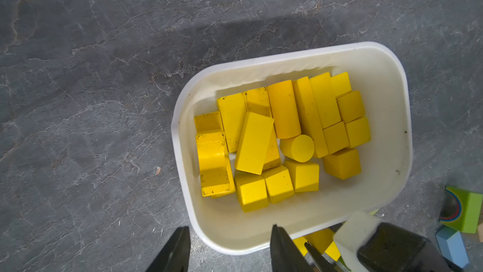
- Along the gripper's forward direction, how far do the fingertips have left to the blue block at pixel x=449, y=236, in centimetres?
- 13.1 cm.
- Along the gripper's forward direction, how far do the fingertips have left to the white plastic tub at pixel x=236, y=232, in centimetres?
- 6.5 cm.
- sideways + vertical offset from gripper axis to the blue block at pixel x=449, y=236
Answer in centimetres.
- 34.8 cm right / 18.1 cm down.
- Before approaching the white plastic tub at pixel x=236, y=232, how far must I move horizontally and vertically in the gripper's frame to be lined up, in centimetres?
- 0.8 cm right / 8.2 cm down.
